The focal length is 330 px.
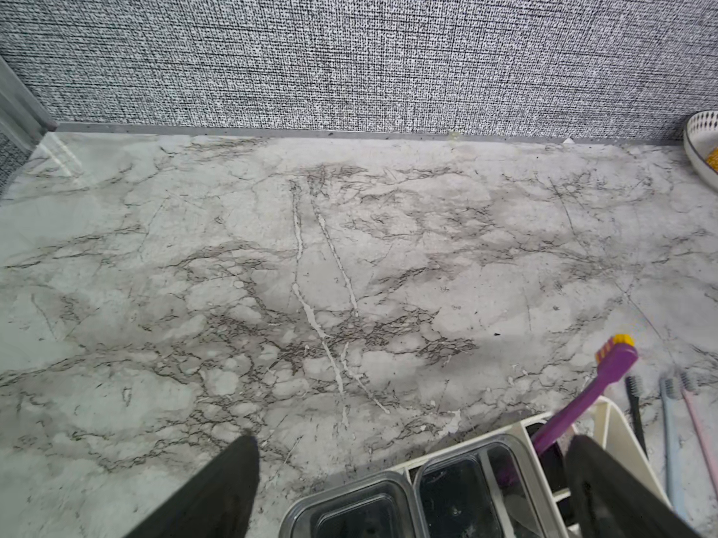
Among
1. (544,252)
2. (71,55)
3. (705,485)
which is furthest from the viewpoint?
(71,55)

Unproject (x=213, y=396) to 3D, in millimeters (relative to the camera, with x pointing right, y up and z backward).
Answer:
(-130, -110, -327)

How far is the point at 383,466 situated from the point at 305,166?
360 millimetres

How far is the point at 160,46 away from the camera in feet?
1.51

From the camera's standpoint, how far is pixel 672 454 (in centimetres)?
27.8

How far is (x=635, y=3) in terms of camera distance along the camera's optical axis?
38.3cm

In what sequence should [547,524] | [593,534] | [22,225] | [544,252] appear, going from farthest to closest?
[22,225], [544,252], [547,524], [593,534]

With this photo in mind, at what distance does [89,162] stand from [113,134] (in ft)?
0.17

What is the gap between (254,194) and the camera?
447 mm

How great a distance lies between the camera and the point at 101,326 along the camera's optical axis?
0.36 meters

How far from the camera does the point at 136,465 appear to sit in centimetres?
30.3

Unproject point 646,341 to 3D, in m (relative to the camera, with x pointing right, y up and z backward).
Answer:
(0.328, -0.078, -0.332)

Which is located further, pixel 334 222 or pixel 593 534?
pixel 334 222

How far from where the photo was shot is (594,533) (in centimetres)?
7.3

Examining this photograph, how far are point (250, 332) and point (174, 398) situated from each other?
0.08 meters

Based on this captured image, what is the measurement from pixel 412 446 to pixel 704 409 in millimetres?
309

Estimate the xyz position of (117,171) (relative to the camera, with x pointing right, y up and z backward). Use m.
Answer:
(-0.301, 0.117, -0.466)

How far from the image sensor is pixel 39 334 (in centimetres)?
36.3

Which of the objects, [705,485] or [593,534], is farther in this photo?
[705,485]

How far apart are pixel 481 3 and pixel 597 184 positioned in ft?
0.95

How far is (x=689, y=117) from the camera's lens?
1.619ft

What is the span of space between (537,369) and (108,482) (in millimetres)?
393

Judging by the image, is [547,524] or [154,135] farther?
[154,135]
